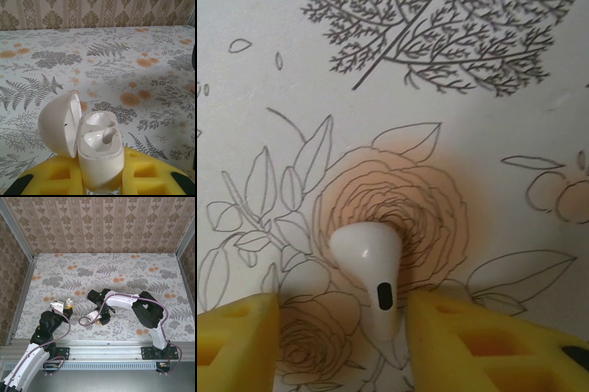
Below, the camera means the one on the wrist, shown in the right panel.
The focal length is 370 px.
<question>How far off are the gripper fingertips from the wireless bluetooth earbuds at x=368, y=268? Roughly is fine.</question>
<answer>2 centimeters from the fingertips.</answer>
